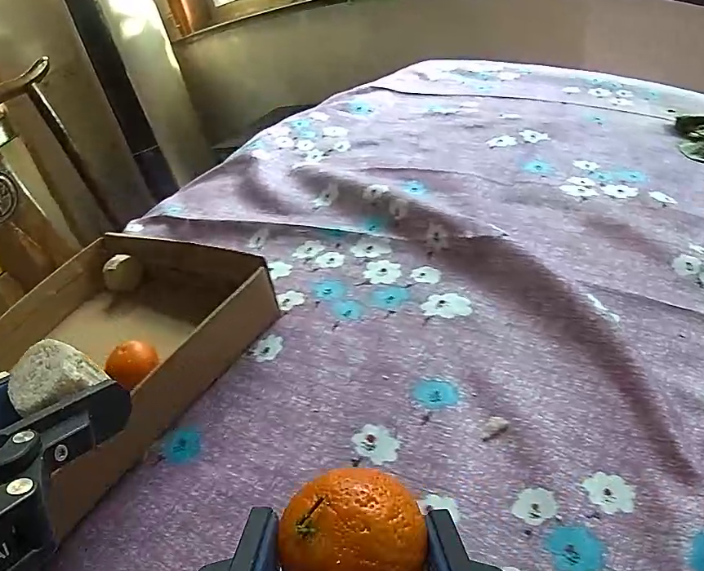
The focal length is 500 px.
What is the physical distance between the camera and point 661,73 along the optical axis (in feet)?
3.222

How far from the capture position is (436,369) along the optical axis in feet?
0.785

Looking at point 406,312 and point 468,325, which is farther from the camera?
point 406,312

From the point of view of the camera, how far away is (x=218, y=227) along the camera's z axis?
0.416m

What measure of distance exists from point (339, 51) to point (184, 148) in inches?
30.36

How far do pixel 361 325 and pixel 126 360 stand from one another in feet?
0.441

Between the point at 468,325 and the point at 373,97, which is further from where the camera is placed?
the point at 373,97

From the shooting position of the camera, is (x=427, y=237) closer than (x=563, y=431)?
No

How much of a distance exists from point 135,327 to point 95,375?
0.189 metres

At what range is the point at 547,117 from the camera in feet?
1.578

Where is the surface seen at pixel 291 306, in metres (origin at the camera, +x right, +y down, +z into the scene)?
(-0.037, 0.013, 0.310)

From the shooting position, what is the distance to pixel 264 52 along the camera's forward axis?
5.673ft

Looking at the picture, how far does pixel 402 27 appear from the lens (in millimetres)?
1364

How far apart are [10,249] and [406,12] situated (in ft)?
3.925

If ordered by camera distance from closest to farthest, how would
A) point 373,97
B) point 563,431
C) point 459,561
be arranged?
1. point 459,561
2. point 563,431
3. point 373,97

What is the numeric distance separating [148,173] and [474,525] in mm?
1990

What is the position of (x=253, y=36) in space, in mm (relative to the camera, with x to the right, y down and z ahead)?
(-355, -957, 1703)

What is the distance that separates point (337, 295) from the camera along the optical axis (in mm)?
307

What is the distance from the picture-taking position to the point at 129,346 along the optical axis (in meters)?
0.265

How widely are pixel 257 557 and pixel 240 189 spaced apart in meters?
0.419

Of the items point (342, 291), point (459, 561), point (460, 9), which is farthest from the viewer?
point (460, 9)

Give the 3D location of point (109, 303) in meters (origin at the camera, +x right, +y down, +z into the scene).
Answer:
(-0.193, 0.008, 0.369)

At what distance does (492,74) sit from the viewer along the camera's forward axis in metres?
0.630
